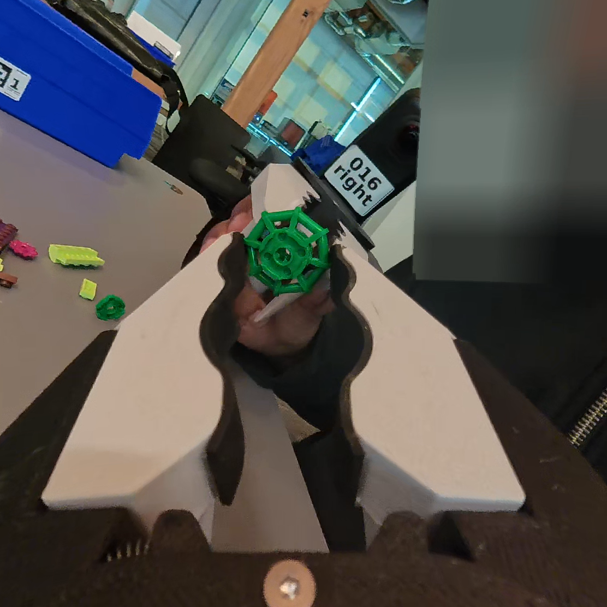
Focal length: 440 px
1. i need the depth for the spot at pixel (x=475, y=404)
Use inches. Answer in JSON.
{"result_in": 3.1}
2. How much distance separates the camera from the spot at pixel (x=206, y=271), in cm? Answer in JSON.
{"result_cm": 11.3}
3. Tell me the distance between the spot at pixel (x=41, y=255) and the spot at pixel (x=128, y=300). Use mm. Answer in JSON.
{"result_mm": 58}
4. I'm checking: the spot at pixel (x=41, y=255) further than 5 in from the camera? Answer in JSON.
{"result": true}
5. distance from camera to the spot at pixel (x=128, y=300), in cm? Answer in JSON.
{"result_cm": 29.4}
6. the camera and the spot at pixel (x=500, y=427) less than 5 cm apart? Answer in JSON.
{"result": false}
